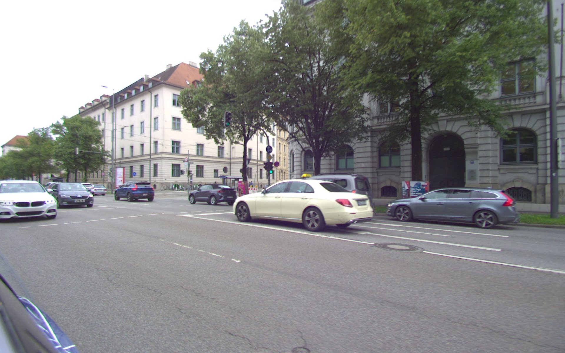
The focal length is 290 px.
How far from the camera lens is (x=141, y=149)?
5723 cm

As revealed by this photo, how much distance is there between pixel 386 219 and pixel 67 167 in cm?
5441

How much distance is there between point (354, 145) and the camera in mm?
26965

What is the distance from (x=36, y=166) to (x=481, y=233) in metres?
89.1

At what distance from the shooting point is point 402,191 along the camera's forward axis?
1573 cm

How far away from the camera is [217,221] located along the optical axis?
996cm

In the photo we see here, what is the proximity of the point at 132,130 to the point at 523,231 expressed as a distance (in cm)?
6293

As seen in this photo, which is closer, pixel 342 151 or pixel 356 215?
pixel 356 215

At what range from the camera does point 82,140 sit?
48742mm

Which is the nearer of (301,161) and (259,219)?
(259,219)

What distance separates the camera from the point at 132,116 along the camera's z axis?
5987 centimetres

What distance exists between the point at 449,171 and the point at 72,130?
56255 mm

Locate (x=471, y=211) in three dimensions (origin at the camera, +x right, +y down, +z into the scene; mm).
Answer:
(6872, 1250, 10435)

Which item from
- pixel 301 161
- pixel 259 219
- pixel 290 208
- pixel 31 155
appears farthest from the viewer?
pixel 31 155

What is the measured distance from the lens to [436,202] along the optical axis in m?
11.2

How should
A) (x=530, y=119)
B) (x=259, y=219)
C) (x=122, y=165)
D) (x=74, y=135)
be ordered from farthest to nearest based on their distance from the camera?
1. (x=122, y=165)
2. (x=74, y=135)
3. (x=530, y=119)
4. (x=259, y=219)

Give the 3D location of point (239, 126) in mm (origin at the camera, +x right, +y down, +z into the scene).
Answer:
(-3161, -3957, 24222)

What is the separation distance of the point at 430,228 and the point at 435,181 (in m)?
15.7

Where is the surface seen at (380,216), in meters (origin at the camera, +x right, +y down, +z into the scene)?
(2.61, 1.01, 7.50)

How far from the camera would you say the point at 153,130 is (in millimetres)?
53446

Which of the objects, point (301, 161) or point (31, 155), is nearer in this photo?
point (301, 161)

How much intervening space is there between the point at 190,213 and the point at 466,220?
36.5 ft

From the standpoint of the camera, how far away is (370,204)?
24.2ft
